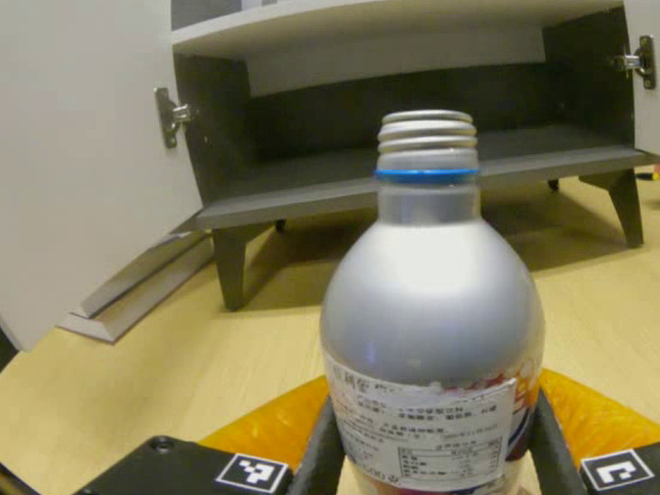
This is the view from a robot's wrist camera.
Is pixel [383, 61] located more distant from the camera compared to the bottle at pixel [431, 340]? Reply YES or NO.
YES.
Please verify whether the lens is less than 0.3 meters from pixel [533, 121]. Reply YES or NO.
NO.
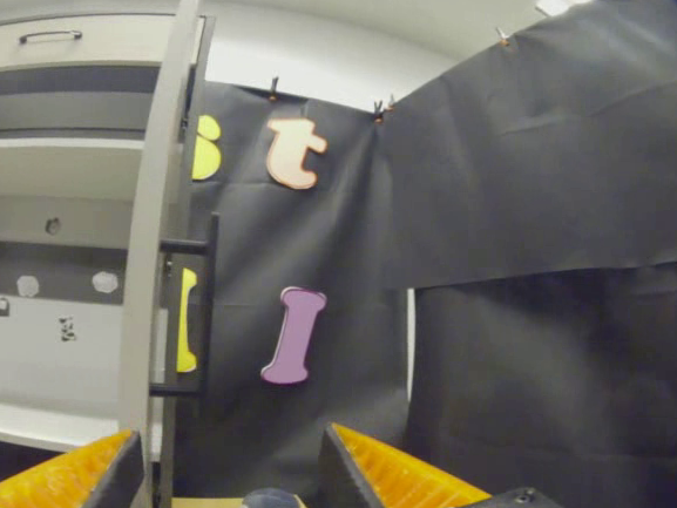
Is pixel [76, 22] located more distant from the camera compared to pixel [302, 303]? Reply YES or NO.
NO.
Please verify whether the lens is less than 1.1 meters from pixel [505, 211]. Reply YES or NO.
YES.
